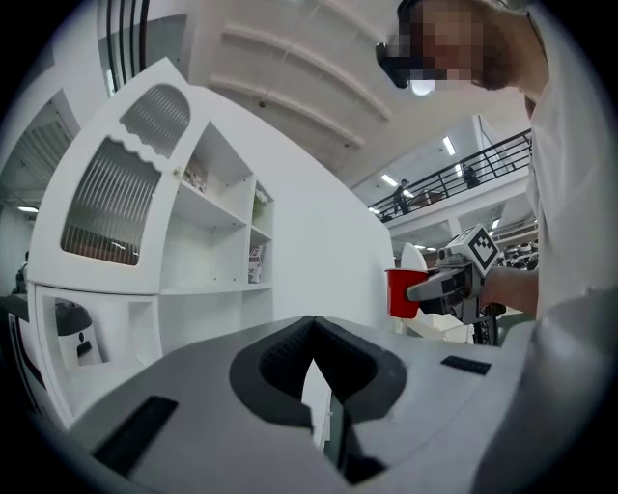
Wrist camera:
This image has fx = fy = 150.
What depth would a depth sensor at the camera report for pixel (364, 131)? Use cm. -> The camera is 365.8 cm from pixel (364, 131).
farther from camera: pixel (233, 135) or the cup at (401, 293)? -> Looks like pixel (233, 135).
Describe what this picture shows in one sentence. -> A fisheye wrist view past dark gripper fingers shows a white shelving cabinet on the left and, on the right, a person in a light top with a hand-held gripper holding a red cup, with a railed upper level behind.
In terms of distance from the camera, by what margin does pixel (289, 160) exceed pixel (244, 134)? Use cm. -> Roughly 28.8 cm farther from the camera.
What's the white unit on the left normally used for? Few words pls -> Storing and displaying things
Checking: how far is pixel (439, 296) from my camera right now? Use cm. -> About 16.3 cm.
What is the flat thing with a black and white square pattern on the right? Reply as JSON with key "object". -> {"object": "fiducial marker"}
